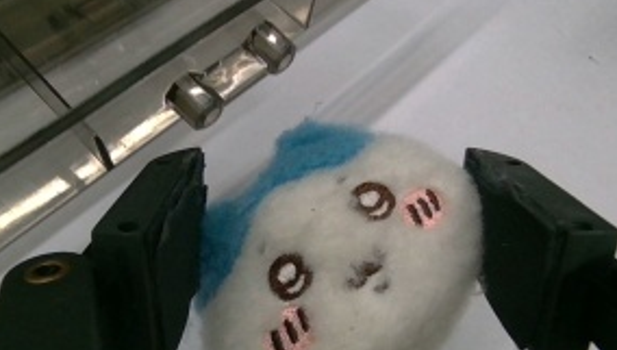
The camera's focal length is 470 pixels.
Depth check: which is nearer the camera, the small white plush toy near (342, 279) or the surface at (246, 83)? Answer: The small white plush toy near (342, 279) is the nearer one.
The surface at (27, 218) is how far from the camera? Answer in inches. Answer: 5.5 in.
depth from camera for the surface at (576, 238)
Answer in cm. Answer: Its depth is about 7.0 cm.
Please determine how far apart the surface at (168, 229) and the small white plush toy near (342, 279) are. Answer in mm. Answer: roughly 29 mm
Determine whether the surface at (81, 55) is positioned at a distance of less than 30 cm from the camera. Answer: yes
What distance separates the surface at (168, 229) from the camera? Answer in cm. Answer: Depth: 7.5 cm.
